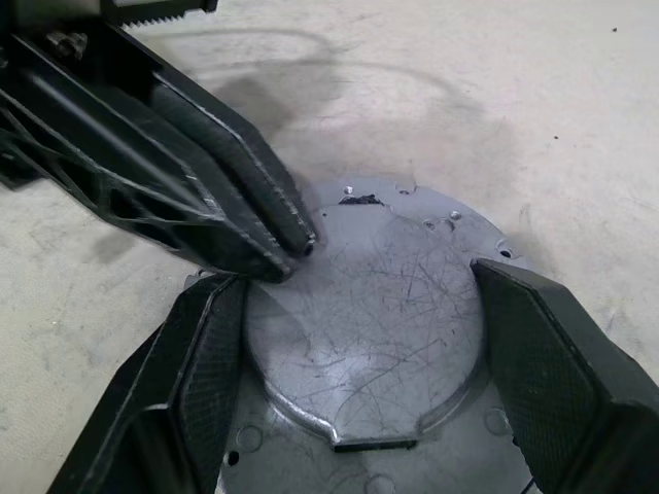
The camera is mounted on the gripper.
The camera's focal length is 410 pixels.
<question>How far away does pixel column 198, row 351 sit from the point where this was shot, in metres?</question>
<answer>0.067 metres.</answer>
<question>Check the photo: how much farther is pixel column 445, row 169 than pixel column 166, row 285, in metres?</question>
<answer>Roughly 0.031 metres.</answer>
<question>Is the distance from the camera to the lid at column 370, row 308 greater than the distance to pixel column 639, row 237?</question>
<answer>Nope</answer>
